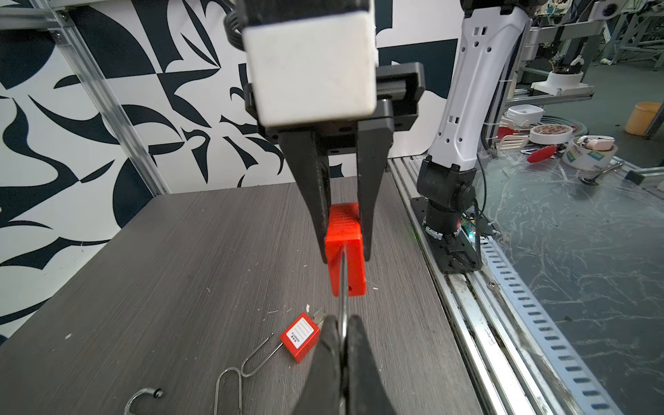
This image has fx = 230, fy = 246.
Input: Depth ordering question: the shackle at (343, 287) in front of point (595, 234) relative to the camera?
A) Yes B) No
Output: A) Yes
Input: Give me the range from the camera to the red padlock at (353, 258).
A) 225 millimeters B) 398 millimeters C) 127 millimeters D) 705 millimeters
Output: C) 127 millimeters
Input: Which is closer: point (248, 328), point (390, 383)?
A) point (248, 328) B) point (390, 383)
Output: B) point (390, 383)
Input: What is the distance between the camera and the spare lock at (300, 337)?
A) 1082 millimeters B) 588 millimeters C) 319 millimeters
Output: C) 319 millimeters
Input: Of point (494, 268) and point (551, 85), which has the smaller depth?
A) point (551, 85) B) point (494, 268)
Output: B) point (494, 268)
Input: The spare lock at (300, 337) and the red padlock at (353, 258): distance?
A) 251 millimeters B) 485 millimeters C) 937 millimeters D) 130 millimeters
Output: A) 251 millimeters
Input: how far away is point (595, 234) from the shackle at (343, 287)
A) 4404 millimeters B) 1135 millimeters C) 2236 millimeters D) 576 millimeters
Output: D) 576 millimeters
